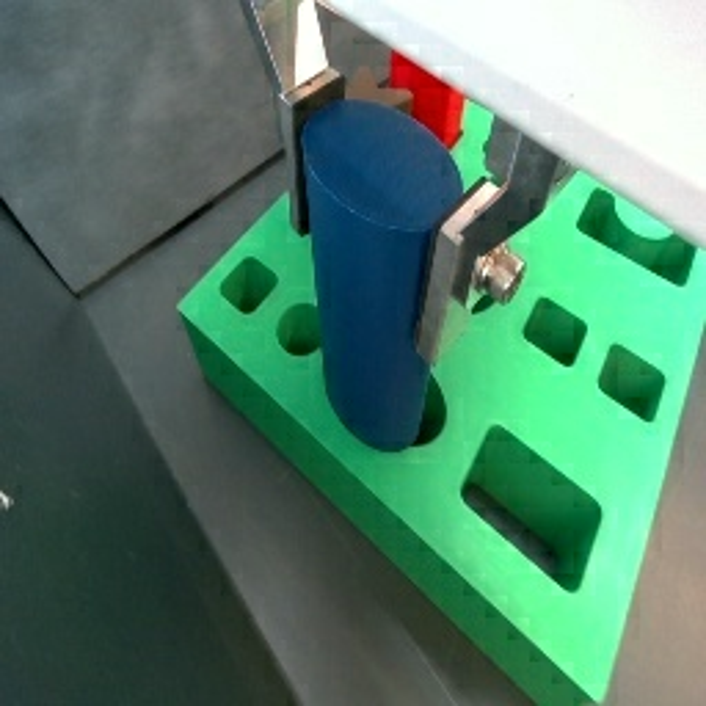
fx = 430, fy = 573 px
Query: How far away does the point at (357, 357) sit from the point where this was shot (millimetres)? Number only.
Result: 163
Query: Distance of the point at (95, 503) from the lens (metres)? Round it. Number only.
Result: 0.16
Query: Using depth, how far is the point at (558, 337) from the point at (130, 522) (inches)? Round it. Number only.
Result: 9
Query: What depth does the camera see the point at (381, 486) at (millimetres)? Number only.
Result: 187
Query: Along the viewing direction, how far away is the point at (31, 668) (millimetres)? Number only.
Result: 94
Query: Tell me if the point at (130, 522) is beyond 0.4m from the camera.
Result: Nope.
